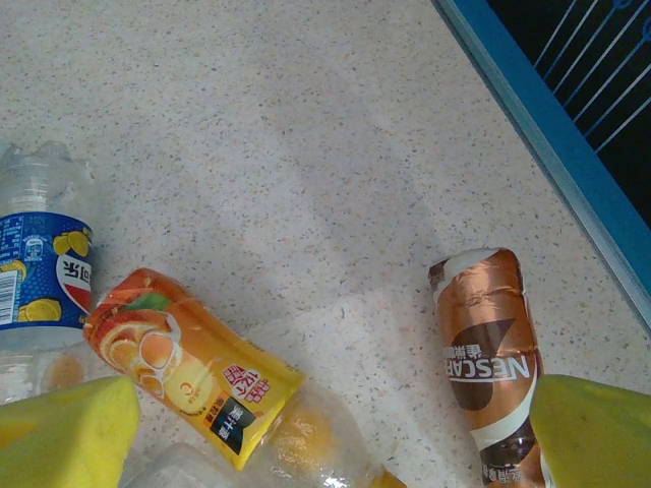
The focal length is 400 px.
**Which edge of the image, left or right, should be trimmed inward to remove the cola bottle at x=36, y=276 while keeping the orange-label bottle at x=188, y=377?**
Left.

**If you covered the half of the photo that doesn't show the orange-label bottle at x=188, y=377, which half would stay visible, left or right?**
Left.

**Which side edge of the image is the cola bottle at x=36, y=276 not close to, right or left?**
Right.

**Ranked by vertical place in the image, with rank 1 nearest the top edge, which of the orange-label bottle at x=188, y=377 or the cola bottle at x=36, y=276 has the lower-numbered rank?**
The cola bottle.

